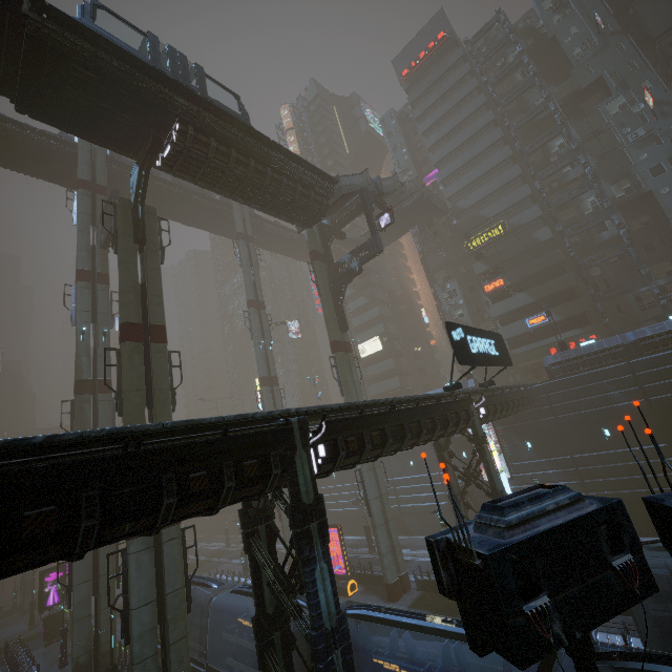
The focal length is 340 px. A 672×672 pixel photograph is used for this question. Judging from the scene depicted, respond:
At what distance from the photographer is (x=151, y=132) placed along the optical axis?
59.4ft

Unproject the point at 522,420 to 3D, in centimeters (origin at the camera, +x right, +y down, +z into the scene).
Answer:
(1646, 746, 2967)

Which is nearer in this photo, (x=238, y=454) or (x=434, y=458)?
(x=238, y=454)

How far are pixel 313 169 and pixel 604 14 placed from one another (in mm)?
42807

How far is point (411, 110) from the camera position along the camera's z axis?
55.4 metres

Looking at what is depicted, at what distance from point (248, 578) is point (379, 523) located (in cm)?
1996

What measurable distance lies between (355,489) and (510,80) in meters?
57.3

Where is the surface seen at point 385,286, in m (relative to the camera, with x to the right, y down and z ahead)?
(8.95, -8.95, 60.31)

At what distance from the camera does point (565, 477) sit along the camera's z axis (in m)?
27.3

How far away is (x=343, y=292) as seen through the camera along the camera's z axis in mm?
29734

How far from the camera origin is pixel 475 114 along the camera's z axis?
4494 centimetres

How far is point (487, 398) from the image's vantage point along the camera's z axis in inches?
820

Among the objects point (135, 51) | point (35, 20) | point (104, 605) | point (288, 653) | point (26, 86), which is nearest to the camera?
point (288, 653)

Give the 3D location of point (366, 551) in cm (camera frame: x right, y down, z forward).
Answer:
(318, 2214, 3447)

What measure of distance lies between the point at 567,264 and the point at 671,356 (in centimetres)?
1750

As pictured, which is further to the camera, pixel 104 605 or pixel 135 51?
pixel 104 605

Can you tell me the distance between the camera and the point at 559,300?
121 ft

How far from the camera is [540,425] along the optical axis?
28734mm

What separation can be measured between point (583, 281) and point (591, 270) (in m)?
1.41

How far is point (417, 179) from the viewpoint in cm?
4272

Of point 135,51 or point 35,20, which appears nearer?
point 35,20

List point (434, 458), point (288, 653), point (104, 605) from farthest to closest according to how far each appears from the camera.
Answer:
point (434, 458), point (104, 605), point (288, 653)

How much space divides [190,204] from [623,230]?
154 feet
